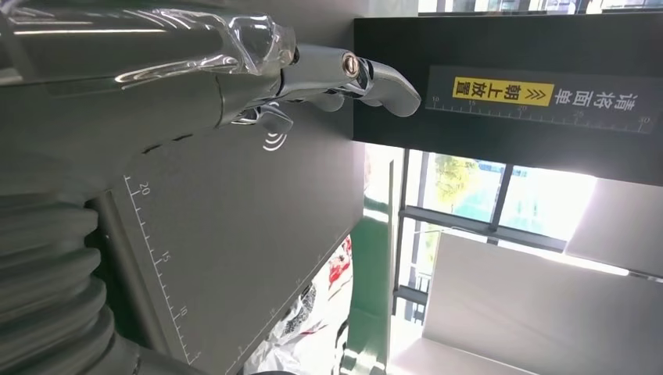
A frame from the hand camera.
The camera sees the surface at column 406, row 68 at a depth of 13.9 in.
